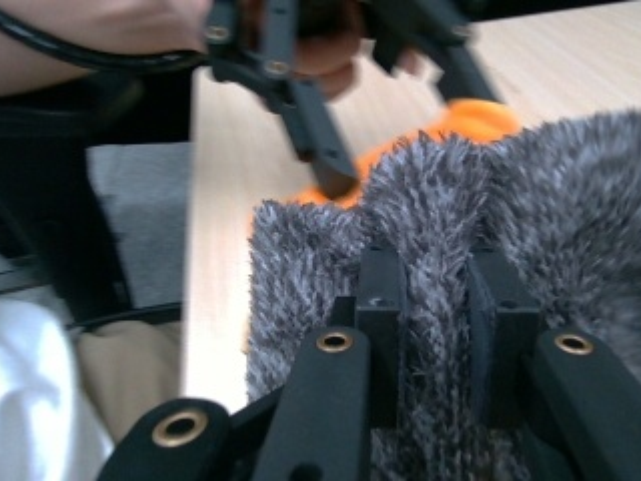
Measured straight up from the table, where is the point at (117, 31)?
Approx. 4.0 in.
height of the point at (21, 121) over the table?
Approx. 1.8 in.
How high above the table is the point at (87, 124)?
Approx. 1.5 in.
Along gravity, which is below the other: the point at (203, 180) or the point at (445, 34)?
The point at (203, 180).
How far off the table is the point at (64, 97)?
Approx. 2.0 in.
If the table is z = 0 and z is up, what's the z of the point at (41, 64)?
Approx. 3.2 in.
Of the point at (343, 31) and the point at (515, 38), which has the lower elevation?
The point at (515, 38).
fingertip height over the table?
Approx. 4.2 in.
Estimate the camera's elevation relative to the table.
Approx. 7.5 in.
